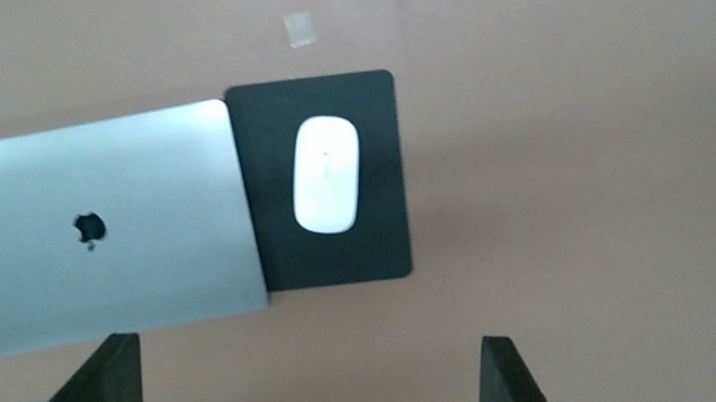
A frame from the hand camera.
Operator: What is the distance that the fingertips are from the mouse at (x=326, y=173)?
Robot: 15 in away.
